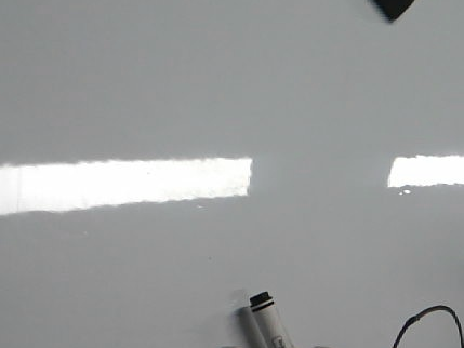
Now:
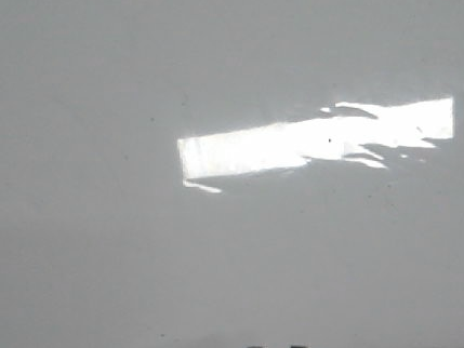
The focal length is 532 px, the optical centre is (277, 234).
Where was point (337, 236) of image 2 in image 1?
out of view
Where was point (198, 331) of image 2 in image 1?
out of view
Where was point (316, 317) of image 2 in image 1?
out of view
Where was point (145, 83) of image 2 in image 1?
out of view
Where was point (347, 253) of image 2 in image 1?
out of view
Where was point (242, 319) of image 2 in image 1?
out of view
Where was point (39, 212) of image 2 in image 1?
out of view
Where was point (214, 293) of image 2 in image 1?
out of view
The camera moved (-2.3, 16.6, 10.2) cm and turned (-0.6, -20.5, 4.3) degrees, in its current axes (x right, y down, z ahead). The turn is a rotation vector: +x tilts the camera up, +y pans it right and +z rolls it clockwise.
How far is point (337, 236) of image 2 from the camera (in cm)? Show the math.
Same point in image 1: out of view, so can't triangulate
Depth ≈ 16.7 cm
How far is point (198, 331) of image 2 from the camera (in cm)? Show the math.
Same point in image 1: out of view, so can't triangulate
Depth ≈ 15.2 cm
